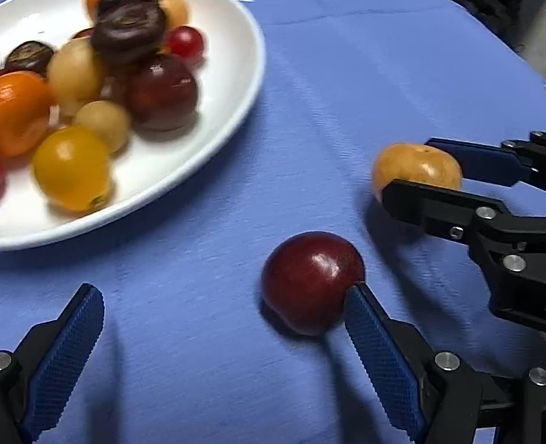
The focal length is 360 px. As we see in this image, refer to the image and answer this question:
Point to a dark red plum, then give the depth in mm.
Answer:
(311,282), 127 mm

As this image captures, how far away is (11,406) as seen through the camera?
5.7 cm

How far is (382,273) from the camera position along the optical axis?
6.68 inches

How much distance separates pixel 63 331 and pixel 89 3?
0.228 metres

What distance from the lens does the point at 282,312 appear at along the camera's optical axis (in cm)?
13.4

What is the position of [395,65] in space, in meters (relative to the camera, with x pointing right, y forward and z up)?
(0.102, 0.258, 0.122)

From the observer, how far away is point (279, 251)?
137 millimetres

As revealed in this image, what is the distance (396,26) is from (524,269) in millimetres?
292

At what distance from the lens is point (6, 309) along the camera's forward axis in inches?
5.16

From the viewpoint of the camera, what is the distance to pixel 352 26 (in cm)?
28.0

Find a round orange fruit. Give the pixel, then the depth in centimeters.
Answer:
(416, 165), 14.8 centimeters

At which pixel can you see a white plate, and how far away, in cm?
(217,68), 21.0 cm

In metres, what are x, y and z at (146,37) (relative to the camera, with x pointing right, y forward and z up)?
(-0.057, 0.143, 0.085)

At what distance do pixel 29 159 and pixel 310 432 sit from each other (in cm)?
19.6

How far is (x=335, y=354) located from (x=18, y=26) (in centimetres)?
32.9

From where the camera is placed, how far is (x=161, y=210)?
0.170 metres

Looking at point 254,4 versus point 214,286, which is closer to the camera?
point 214,286

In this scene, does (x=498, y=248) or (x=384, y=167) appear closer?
(x=498, y=248)

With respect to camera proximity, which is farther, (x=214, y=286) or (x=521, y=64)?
(x=521, y=64)

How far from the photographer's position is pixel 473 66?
281mm
